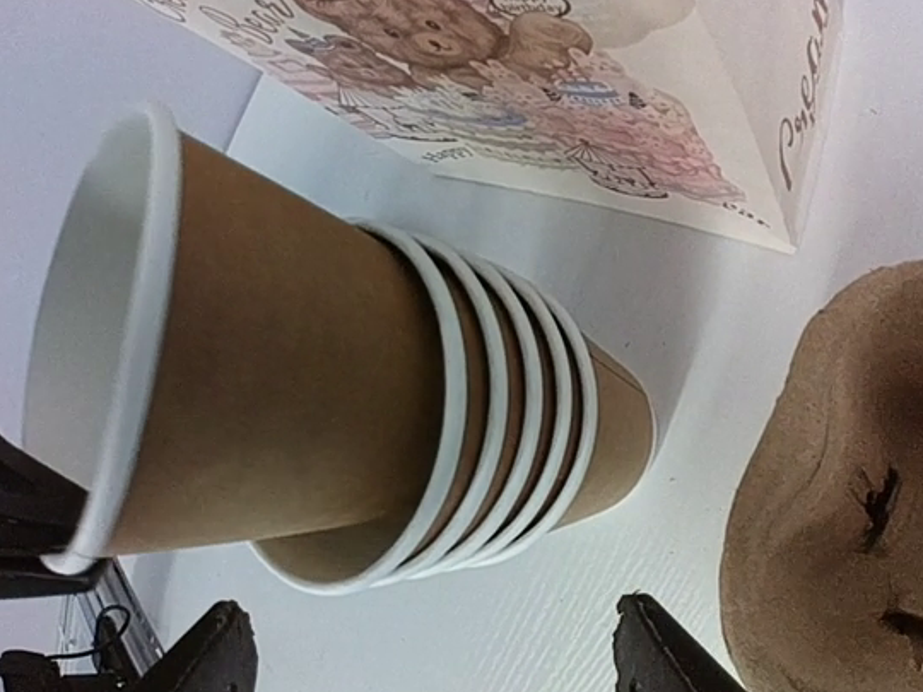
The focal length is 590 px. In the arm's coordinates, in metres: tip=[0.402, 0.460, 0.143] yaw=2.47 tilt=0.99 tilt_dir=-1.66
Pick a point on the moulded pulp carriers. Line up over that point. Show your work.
Moulded pulp carriers: pixel (867, 489)
Going straight down, the gripper lands at: (680, 561)
Offset right in the image ≈ 0.072 m
Offset up in the image ≈ 0.019 m
Image right, in the arm's axes = (cos(yaw), sin(yaw)) = (cos(2.47), sin(2.47)) = (-0.783, 0.622)
Image up, in the arm's axes = (-sin(yaw), cos(yaw)) = (-0.622, -0.783)
Move = offset right · image right + offset up · image up = 0.072 · (-0.783, 0.622) + 0.019 · (-0.622, -0.783) = (-0.068, 0.030) m
New position = tip + move = (0.402, 0.460) + (-0.068, 0.030) = (0.334, 0.490) m
Distance to move = √((-0.068)² + 0.030²) = 0.074 m
Lined up before the move (within 0.02 m)? 0.074 ≥ 0.02, so no
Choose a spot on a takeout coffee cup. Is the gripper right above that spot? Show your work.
Takeout coffee cup: pixel (245, 352)
Going straight down, the gripper lands at: (680, 561)
Offset right in the image ≈ 0.000 m
Offset up in the image ≈ 0.043 m
Image right, in the arm's axes = (cos(yaw), sin(yaw)) = (cos(2.47), sin(2.47)) = (-0.783, 0.622)
Image up, in the arm's axes = (-sin(yaw), cos(yaw)) = (-0.622, -0.783)
Move = offset right · image right + offset up · image up = 0.000 · (-0.783, 0.622) + 0.043 · (-0.622, -0.783) = (-0.027, -0.034) m
New position = tip + move = (0.402, 0.460) + (-0.027, -0.034) = (0.375, 0.426) m
Distance to move = √((-0.027)² + (-0.034)²) = 0.043 m
Lined up (within 0.02 m)? 0.043 ≥ 0.02, so no
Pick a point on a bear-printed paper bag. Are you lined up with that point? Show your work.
Bear-printed paper bag: pixel (501, 43)
Going straight down, the gripper lands at: (680, 561)
Offset right in the image ≈ 0.012 m, ignoring height (the point only appears left of the landing spot because of the viewpoint)
Offset up in the image ≈ 0.138 m
Image right, in the arm's axes = (cos(yaw), sin(yaw)) = (cos(2.47), sin(2.47)) = (-0.783, 0.622)
Image up, in the arm's axes = (-sin(yaw), cos(yaw)) = (-0.622, -0.783)
Move = offset right · image right + offset up · image up = 0.012 · (-0.783, 0.622) + 0.138 · (-0.622, -0.783) = (-0.095, -0.101) m
New position = tip + move = (0.402, 0.460) + (-0.095, -0.101) = (0.307, 0.359) m
Distance to move = √((-0.095)² + (-0.101)²) = 0.139 m
Lined up (within 0.02 m)? 0.139 ≥ 0.02, so no
